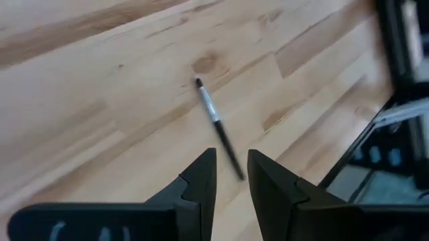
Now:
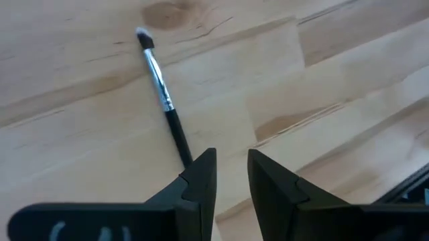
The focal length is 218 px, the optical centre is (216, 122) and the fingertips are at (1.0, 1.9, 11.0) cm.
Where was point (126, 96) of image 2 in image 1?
[191, 117]
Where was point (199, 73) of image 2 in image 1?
[228, 94]
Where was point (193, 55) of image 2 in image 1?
[223, 85]
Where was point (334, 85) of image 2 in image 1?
[301, 87]
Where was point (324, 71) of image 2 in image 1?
[294, 79]
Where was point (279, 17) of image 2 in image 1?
[264, 52]
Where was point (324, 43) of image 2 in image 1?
[291, 62]
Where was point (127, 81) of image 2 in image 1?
[191, 107]
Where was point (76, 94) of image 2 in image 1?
[166, 120]
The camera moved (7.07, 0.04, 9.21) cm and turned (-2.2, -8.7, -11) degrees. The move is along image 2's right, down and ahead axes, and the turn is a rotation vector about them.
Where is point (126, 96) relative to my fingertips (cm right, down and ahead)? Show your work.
Same point in image 1: (191, 117)
Lens distortion: small
With the camera's turn undone = (191, 117) rotated by (2.2, 8.7, 11) degrees = (226, 107)
Shift in x = 226 - 126 = 100 px
Pixels from centre = 226 - 216 = 10 px
Depth = (focal length × move right - pixels from centre × move ahead) / shift = (218 × 7.07 - 10 × 9.21) / 100 = (1541.26 - 92.1) / 100 = 1449.16 / 100 = 14.5 cm
Right of the camera = (x - centre x) × depth / focal length = (126 - 216) × 14.5 / 218 = -6.0 cm
Down from the camera = (y - centre y) × depth / focal length = (96 - 122) × 14.5 / 218 = -1.7 cm
From the fingertips = (right, down, depth) - fingertips = (-6.0, -1.7, 14.5) - (1.0, 1.9, 11.0) = (-7.0, -3.6, 3.5) cm
Would closing now pinch that exact spot? no
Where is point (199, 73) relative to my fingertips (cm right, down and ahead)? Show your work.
Same point in image 1: (228, 94)
Lens distortion: small
With the camera's turn undone = (228, 94) rotated by (2.2, 8.7, 11) degrees = (268, 91)
Shift in x = 268 - 199 = 69 px
Pixels from centre = 268 - 216 = 52 px
Depth = (focal length × move right - pixels from centre × move ahead) / shift = (218 × 7.07 - 52 × 9.21) / 69 = (1541.26 - 478.92) / 69 = 1062.34 / 69 = 15.4 cm
Right of the camera = (x - centre x) × depth / focal length = (199 - 216) × 15.4 / 218 = -1.2 cm
Down from the camera = (y - centre y) × depth / focal length = (73 - 122) × 15.4 / 218 = -3.5 cm
From the fingertips = (right, down, depth) - fingertips = (-1.2, -3.5, 15.4) - (1.0, 1.9, 11.0) = (-2.2, -5.4, 4.4) cm
Would closing now pinch that exact spot? no
